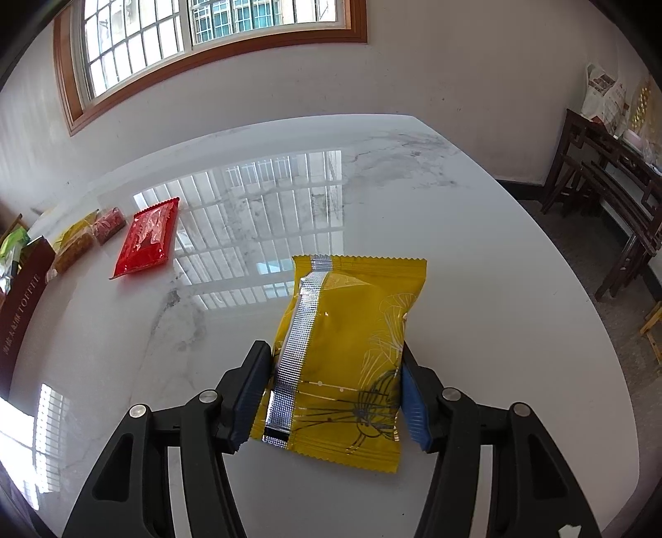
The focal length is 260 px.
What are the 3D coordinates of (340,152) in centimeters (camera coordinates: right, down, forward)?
(1.4, -16.3, 29.7)

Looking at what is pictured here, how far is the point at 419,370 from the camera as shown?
8.8cm

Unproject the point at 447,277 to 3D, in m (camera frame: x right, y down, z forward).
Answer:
(0.078, -0.002, 0.156)

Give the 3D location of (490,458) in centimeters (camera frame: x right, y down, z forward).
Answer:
(7.8, 8.7, 8.2)

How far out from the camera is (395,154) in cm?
29.2

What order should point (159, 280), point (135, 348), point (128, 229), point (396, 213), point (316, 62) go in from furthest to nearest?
point (316, 62) → point (128, 229) → point (396, 213) → point (159, 280) → point (135, 348)

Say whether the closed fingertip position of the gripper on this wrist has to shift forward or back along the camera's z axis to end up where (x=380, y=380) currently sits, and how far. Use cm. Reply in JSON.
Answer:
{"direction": "back", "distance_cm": 3.8}

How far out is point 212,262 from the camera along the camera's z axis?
0.176 metres

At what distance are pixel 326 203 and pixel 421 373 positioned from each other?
6.67 inches

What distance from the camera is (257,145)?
0.345m

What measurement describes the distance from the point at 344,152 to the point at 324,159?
0.036 m

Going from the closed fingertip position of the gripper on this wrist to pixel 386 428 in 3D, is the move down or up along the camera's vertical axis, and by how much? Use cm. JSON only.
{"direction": "down", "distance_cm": 2.0}

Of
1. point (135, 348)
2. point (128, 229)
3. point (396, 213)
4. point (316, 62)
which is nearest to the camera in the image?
point (135, 348)

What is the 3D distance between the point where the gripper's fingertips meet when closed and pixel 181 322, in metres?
0.097

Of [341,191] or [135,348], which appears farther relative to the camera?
[341,191]

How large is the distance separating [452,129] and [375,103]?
43.1cm

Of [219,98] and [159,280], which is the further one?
[219,98]

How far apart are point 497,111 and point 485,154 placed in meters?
0.278

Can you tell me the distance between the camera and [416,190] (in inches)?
8.98

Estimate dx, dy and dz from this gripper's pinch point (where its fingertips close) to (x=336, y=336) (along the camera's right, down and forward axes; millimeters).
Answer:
(2, -14, -26)

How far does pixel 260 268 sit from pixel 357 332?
0.305 feet

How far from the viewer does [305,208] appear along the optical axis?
21.3 cm

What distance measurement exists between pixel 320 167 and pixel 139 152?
3.856ft

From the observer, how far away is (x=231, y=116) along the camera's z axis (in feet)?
2.814

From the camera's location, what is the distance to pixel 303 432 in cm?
8.8

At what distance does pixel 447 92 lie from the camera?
33.75 inches

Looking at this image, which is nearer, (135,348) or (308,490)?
(308,490)
